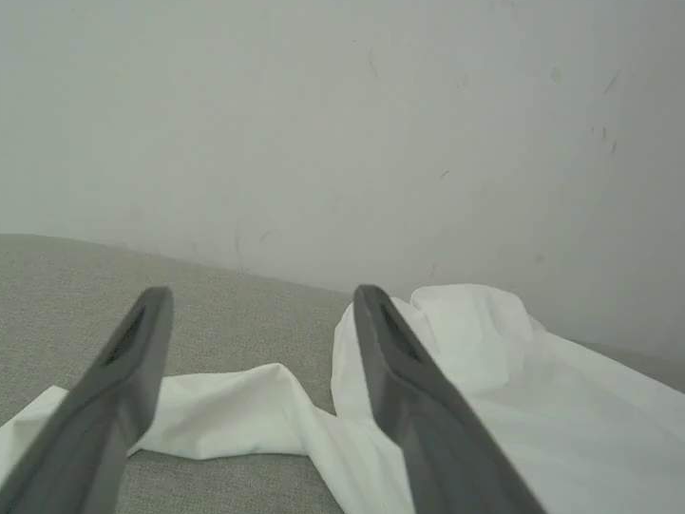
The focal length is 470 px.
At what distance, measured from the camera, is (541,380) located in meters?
0.374

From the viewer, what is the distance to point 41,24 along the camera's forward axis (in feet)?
1.567

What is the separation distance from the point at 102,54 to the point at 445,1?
387 mm

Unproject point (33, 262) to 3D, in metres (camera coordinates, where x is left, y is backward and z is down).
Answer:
(0.291, -0.407, 0.007)

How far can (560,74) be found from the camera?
53.6 centimetres

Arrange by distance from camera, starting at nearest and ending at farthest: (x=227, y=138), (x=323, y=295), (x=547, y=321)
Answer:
(x=323, y=295)
(x=227, y=138)
(x=547, y=321)

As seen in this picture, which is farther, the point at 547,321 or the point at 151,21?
the point at 547,321

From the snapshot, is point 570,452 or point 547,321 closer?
point 570,452

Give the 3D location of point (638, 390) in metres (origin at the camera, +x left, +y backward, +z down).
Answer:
(-0.223, -0.386, 0.101)

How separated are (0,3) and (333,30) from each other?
0.381 meters

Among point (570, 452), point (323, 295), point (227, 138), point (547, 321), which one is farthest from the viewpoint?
point (547, 321)

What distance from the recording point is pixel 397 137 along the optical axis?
1.835 ft

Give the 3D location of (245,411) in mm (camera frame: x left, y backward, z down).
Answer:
(57, -271, 90)

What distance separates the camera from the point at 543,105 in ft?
1.805

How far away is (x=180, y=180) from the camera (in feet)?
1.874

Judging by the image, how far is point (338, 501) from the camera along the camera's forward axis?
0.812 feet

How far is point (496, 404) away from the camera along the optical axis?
0.351m

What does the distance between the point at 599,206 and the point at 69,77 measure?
25.92 inches

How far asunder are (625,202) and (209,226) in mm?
518

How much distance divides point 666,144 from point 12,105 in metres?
0.781

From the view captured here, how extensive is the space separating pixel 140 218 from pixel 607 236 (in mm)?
599

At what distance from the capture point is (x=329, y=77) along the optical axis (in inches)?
20.68

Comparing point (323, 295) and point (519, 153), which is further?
point (519, 153)
